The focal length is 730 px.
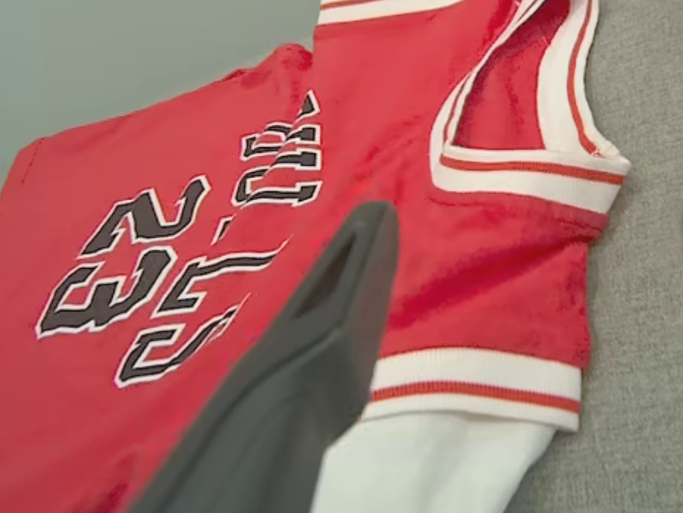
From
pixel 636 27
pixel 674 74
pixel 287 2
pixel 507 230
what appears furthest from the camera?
pixel 287 2

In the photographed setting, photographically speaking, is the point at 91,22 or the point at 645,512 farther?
the point at 91,22

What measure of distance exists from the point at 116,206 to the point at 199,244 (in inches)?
3.97

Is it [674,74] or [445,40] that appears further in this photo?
[445,40]

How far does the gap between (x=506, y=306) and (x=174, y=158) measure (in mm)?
275

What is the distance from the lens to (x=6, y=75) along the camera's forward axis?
3.131 ft

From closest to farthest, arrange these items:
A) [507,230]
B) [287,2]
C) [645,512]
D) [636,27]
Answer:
1. [645,512]
2. [507,230]
3. [636,27]
4. [287,2]

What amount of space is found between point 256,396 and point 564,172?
161mm

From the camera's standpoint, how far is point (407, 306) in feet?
0.681

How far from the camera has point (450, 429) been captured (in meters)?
0.183

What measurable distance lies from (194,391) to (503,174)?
12.5cm

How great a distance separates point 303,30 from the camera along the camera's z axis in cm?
81.4

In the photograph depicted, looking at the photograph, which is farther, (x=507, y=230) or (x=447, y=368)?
(x=507, y=230)

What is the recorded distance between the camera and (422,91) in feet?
1.053

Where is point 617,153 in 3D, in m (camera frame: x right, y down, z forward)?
(0.089, -0.032, 0.222)

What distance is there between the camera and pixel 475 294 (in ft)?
0.676

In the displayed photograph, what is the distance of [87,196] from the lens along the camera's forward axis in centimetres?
45.5

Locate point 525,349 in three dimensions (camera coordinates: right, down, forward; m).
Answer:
(0.048, 0.025, 0.189)

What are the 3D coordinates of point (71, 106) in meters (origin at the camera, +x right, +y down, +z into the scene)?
(-0.326, -0.188, 0.969)

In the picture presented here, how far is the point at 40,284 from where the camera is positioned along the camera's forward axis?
409 mm

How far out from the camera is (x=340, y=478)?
185 millimetres

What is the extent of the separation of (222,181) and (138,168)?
8.6 cm

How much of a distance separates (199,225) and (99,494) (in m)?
0.132
